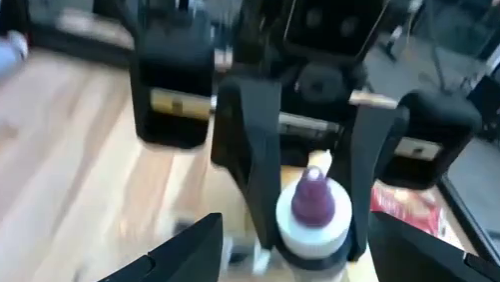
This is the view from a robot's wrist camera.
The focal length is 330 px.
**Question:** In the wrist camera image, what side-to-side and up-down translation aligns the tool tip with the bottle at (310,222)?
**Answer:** 0.2 cm to the right and 0.2 cm up in the gripper's own frame.

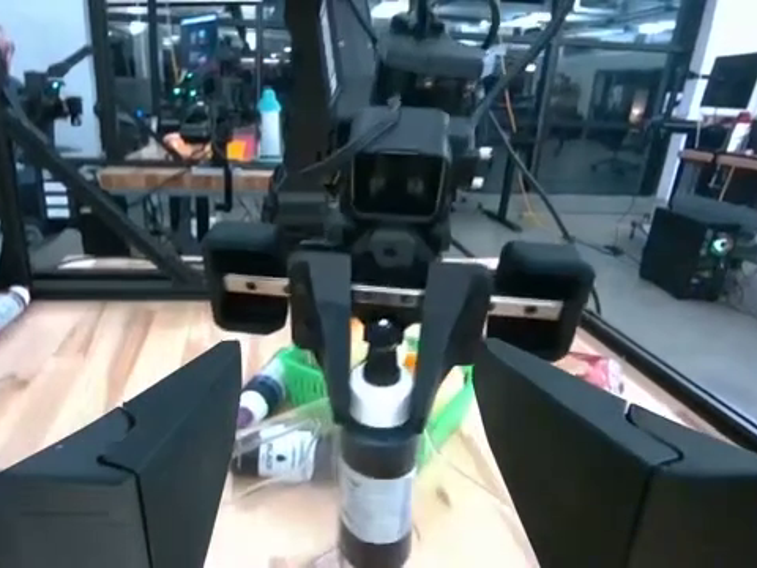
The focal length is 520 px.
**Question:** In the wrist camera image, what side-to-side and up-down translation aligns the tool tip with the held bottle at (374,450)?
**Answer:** 1.0 cm to the right and 7.8 cm down in the gripper's own frame.

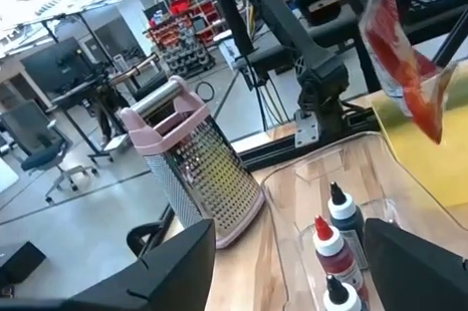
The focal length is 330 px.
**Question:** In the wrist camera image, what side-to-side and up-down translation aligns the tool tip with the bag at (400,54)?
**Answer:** 11.4 cm to the right and 5.7 cm up in the gripper's own frame.

